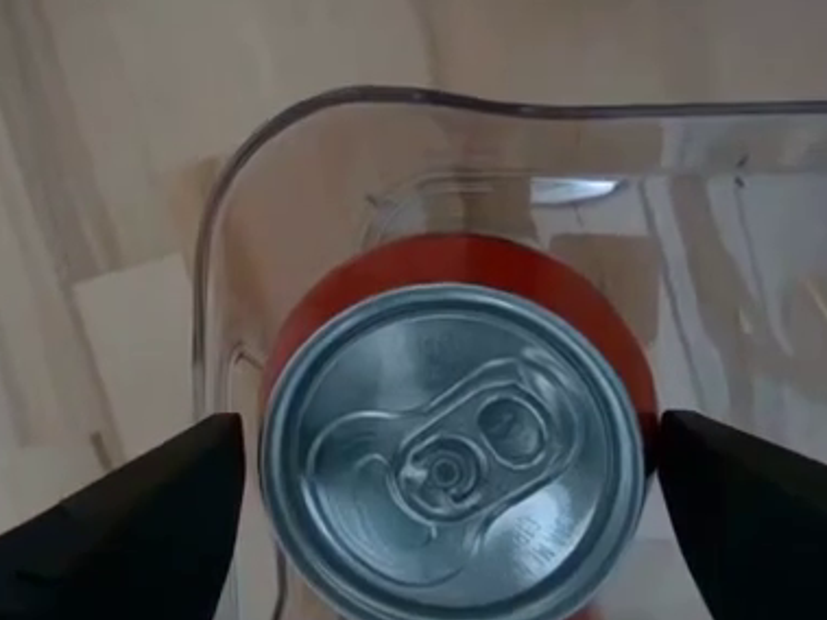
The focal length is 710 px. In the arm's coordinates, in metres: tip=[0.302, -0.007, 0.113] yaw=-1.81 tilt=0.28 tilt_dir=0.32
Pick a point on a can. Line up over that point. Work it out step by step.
Can: pixel (452, 461)
Spot straight below the gripper: (443, 446)
Gap right in the picture ≈ 0.002 m
Gap up in the picture ≈ 0.001 m
Picture right, in the arm's axes = (cos(yaw), sin(yaw)) = (cos(-1.81), sin(-1.81)) = (-0.237, -0.972)
Picture up, in the arm's axes = (-sin(yaw), cos(yaw)) = (0.972, -0.237)
Move = gap right × picture right + gap up × picture up = 0.002 × (-0.237, -0.972) + 0.001 × (0.972, -0.237) = (0.000, -0.002) m
Goal = tip + move = (0.302, -0.007) + (0.000, -0.002) = (0.302, -0.009) m
Distance to move = √(0.000² + (-0.002)²) = 0.002 m
Lined up before moving (within 0.02 m)? 0.002 < 0.02, so yes
